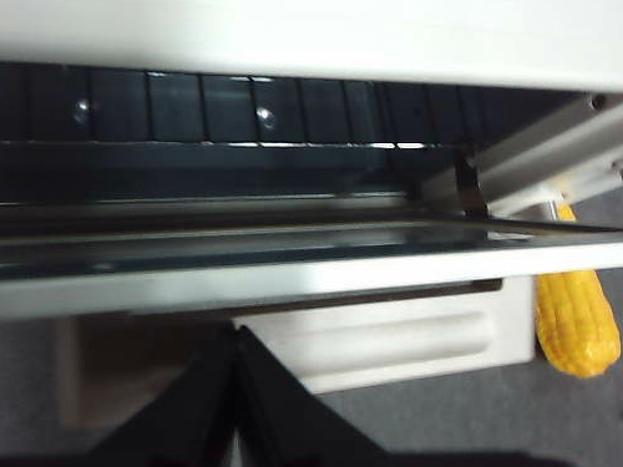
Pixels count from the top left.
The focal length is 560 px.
(1) Would you say the yellow bumpy vegetable is less than 40 centimeters from the gripper's fingertips? Yes or no?
Solution: yes
